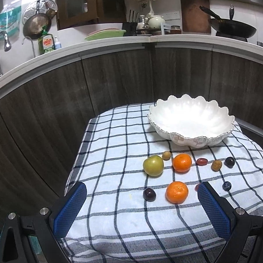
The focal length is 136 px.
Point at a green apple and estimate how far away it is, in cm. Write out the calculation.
Pixel: (153, 165)
Endpoints: (152, 155), (154, 176)
Size in pixels = sqrt((154 - 152)^2 + (176 - 155)^2) = 21 px
Actual size: about 4.8 cm
Depth = focal length * actual size / size in pixels = 136 * 4.8 / 21 = 31.1 cm
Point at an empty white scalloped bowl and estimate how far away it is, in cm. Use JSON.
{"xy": [191, 120], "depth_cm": 47.1}
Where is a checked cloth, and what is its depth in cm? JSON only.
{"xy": [121, 144], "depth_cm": 41.3}
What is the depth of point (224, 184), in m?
0.25
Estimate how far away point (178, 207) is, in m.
0.24
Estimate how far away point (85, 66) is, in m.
0.48
